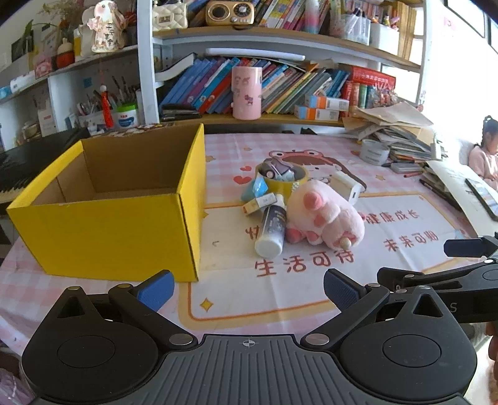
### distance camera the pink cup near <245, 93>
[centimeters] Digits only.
59.3

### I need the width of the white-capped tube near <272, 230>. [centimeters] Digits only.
3.0

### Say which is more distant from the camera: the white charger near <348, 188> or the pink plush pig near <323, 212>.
white charger

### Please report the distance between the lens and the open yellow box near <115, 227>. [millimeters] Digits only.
183

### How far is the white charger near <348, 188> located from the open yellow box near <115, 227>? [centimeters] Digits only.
33.5

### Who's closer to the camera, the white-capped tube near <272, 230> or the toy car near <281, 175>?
white-capped tube

